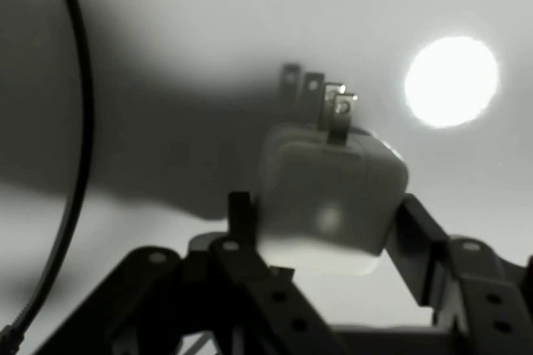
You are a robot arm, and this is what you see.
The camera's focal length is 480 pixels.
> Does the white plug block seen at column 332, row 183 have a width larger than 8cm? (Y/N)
N.
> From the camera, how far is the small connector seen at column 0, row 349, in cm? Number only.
19.1
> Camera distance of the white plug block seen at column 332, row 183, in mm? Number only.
143
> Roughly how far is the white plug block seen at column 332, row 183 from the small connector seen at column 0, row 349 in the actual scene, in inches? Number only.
5.9
